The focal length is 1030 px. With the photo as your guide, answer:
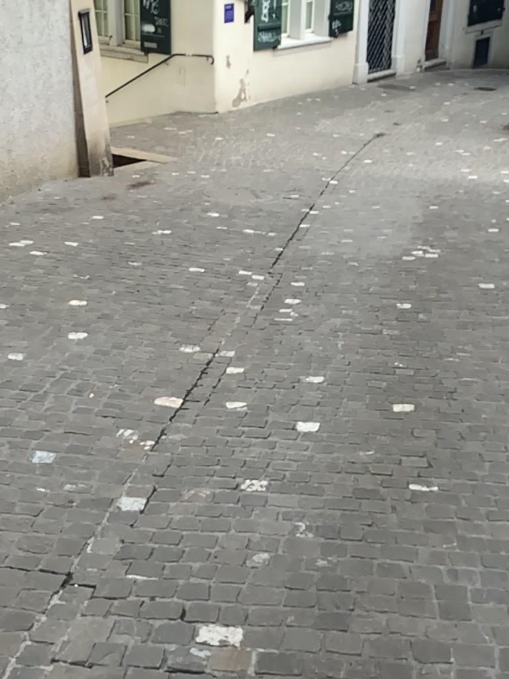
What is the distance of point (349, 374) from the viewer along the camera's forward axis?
487 cm

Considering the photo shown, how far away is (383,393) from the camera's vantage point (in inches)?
183

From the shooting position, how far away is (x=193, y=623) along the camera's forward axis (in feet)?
9.24

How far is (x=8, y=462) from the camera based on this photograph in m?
3.79

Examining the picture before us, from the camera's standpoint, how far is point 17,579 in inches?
119

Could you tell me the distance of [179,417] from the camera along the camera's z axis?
4.29 meters

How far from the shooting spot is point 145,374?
4.74 m

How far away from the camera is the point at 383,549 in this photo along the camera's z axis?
324 cm

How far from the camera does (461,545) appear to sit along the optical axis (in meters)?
3.29
